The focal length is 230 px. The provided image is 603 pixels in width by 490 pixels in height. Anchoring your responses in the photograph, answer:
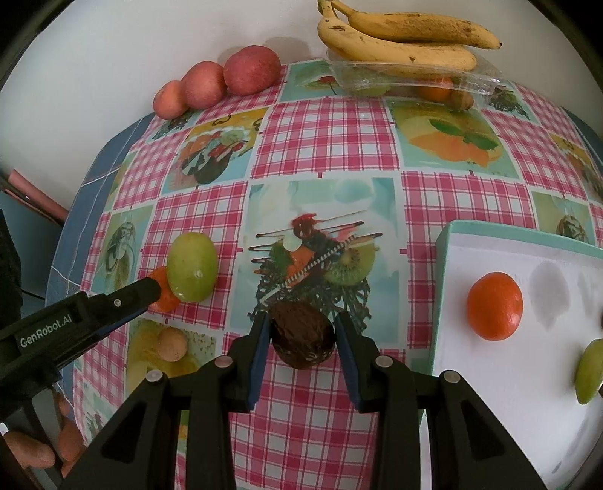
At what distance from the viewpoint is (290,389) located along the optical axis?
0.423 ft

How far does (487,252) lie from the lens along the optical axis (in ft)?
0.390

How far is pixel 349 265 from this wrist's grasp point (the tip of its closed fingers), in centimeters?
4.7

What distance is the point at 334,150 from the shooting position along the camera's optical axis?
0.173 m

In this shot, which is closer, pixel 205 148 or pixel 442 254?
pixel 442 254

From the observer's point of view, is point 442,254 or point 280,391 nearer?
point 442,254

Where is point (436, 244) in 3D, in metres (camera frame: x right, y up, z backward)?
(0.089, 0.010, -0.134)

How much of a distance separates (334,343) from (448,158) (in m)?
0.163

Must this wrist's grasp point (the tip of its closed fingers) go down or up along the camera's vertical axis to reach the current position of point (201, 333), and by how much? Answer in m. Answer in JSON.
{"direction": "down", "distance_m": 0.019}

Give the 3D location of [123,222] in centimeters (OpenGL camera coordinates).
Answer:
(-22.8, 4.7, -23.2)

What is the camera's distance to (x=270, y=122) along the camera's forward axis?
0.209 metres

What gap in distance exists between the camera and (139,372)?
0.159 meters

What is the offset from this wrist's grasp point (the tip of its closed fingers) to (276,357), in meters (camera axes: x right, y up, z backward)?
(-0.017, -0.026, -0.009)

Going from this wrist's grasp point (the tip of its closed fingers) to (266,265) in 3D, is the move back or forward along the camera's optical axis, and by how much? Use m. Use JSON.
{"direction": "forward", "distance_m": 0.032}

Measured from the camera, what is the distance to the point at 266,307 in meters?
0.151

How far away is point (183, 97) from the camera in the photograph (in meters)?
0.254

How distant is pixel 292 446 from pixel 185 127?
38.2 centimetres

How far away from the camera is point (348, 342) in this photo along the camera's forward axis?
8.8 centimetres

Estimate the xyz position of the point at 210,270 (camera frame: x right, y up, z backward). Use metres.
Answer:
(-0.061, -0.008, -0.148)

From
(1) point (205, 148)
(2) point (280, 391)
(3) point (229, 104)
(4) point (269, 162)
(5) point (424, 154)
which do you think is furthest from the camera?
(3) point (229, 104)

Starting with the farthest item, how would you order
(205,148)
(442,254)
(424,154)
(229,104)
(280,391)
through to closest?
(229,104) > (205,148) > (424,154) > (280,391) > (442,254)

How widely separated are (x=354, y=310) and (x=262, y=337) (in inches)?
2.55

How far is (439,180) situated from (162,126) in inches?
16.03

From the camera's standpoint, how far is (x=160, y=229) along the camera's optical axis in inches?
8.02

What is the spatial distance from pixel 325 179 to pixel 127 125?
56.5cm

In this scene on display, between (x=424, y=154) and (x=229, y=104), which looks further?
(x=229, y=104)

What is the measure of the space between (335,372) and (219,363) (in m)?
0.080
